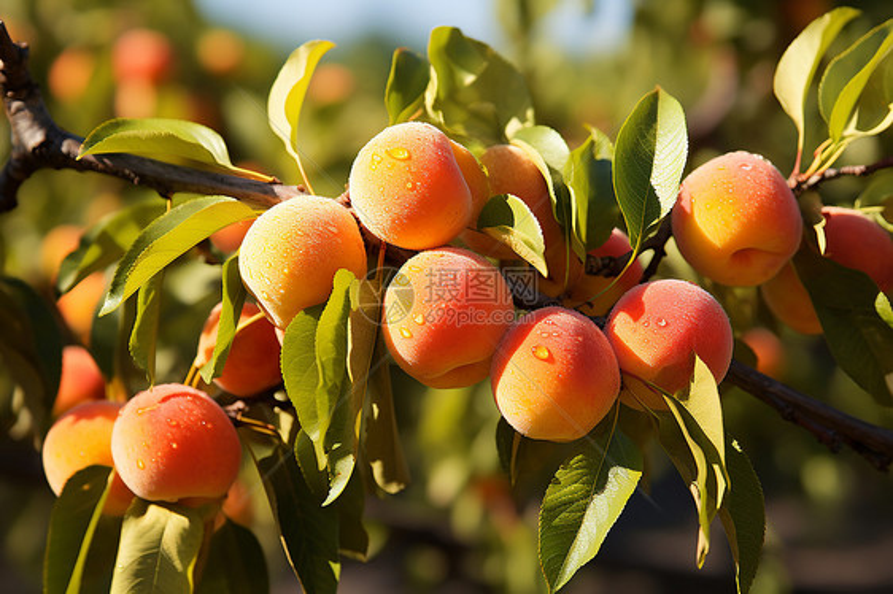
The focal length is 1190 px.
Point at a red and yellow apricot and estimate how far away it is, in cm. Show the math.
Pixel: (539, 202)
Endpoints: (499, 145), (571, 286)
Span in the image = √((571 − 499)² + (286 − 145)²) = 158 px
Physical span ≈ 5.9 cm
Distance = focal length × physical span / span in the image = 1190 × 5.9 / 158 = 44.4 cm
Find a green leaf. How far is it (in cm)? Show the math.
Pixel: (166, 143)
Endpoints: (92, 131), (270, 178)
Span in the image = √((270 − 92)² + (178 − 131)²) = 184 px
Physical span ≈ 6.8 cm
Distance = focal length × physical span / span in the image = 1190 × 6.8 / 184 = 44.0 cm
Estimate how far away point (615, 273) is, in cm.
43.7
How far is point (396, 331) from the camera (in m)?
0.388
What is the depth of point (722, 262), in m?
0.434
